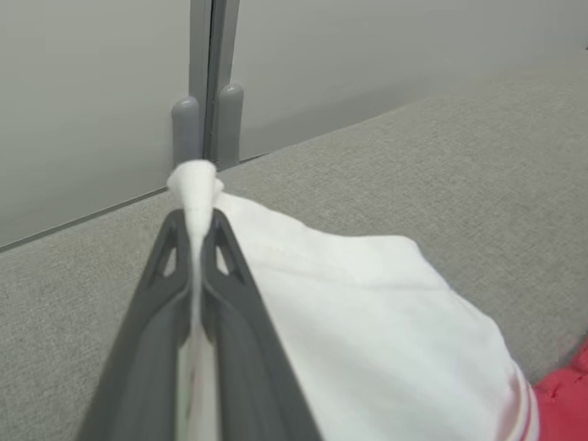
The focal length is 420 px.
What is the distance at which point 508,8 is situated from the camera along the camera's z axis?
0.703 meters

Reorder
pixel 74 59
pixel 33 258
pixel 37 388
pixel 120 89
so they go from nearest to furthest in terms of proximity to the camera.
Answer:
pixel 37 388 < pixel 33 258 < pixel 74 59 < pixel 120 89

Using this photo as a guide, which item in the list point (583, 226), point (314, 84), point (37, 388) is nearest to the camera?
point (37, 388)

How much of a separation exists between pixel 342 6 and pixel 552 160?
1.008 feet

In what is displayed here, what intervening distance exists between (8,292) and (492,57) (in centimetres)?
84.0

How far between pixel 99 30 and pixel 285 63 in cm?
25.3

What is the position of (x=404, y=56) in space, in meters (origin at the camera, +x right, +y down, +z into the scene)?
(0.166, -0.252, 0.662)

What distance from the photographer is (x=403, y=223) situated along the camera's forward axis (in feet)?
0.928

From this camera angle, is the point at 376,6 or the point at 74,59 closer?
the point at 74,59

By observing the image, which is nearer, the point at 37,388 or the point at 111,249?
the point at 37,388

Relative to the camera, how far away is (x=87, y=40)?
1.220 ft

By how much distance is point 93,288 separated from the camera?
0.211m

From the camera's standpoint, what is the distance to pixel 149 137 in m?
0.508

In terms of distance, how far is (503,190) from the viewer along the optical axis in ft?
1.063

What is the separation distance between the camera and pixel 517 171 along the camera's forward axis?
34.4 centimetres

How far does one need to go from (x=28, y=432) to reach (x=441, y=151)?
32.8 cm

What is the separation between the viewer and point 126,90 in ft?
1.441

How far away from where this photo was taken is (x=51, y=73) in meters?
0.374

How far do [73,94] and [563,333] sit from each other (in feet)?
1.486

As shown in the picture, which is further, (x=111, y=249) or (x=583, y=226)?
(x=583, y=226)

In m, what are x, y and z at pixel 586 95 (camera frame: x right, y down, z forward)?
(0.290, -0.126, 0.463)

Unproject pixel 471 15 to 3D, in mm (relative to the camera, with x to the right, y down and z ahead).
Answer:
(269, -314, 671)

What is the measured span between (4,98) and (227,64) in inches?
10.22
